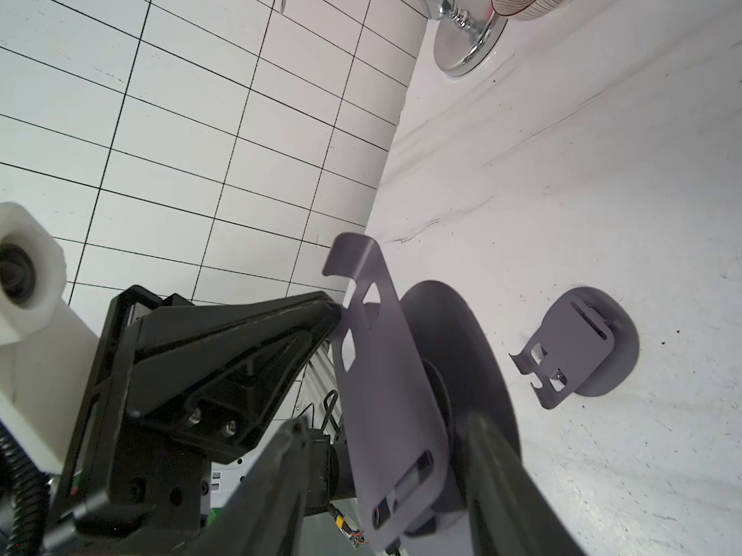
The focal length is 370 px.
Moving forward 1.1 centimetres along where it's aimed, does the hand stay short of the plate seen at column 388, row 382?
Yes
